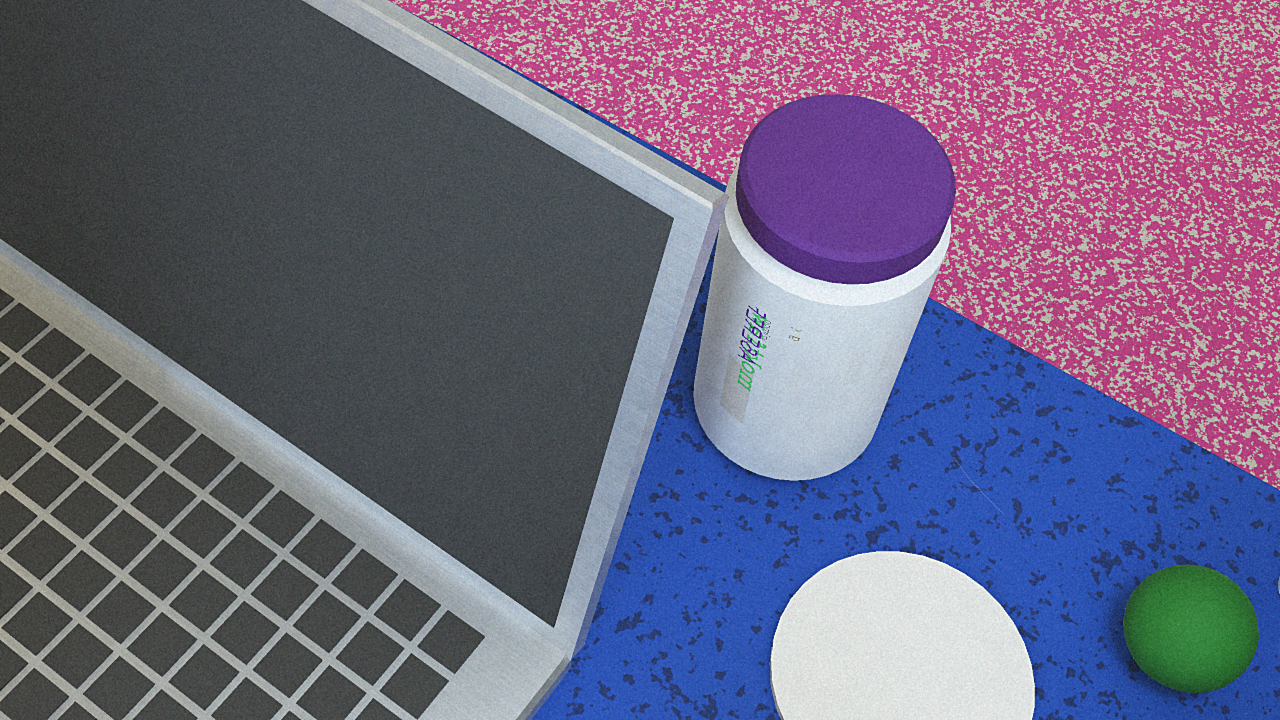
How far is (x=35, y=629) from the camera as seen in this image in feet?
1.509

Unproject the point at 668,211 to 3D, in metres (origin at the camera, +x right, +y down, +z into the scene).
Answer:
(0.007, -0.036, 0.341)

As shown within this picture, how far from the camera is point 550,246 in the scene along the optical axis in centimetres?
37.0

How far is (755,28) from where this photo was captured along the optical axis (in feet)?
5.958

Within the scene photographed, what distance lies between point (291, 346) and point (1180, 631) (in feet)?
1.006

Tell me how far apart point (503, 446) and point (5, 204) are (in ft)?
0.759

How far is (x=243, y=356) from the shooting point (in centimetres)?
48.1

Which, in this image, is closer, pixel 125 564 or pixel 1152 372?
pixel 125 564

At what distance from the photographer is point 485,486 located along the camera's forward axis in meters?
0.442

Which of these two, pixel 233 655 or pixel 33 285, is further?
pixel 33 285

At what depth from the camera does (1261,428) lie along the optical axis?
152.6 cm

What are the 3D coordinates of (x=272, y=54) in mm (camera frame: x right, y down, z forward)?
(-104, -86, 392)

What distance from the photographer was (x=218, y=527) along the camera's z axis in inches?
19.01

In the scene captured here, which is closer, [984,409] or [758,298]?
[758,298]

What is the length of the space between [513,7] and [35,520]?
1.428m

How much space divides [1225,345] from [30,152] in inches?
55.32

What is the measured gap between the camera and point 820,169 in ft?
1.374
